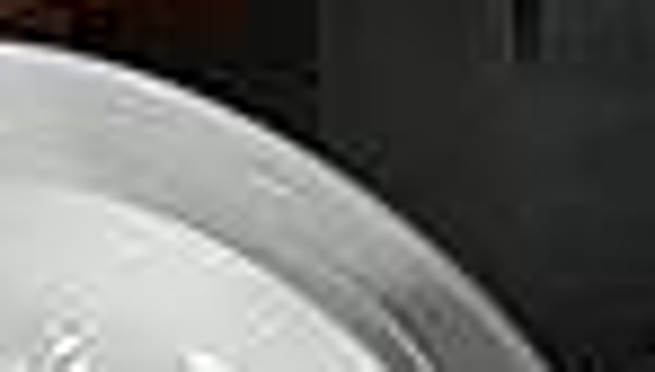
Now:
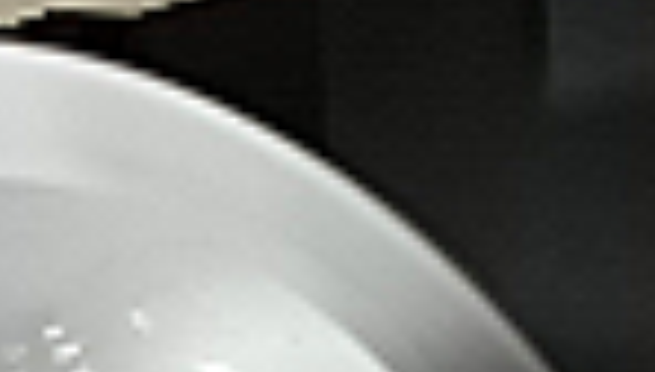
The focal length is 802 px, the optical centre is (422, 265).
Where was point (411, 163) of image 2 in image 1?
[404, 156]
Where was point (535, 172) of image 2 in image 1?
[527, 164]
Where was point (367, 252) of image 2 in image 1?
moved
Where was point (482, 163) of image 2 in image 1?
[474, 155]
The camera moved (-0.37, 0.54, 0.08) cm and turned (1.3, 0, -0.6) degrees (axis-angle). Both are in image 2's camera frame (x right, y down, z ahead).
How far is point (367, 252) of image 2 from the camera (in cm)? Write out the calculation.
Same point in image 1: it moved, so can't triangulate
Depth by eye: about 10.6 cm
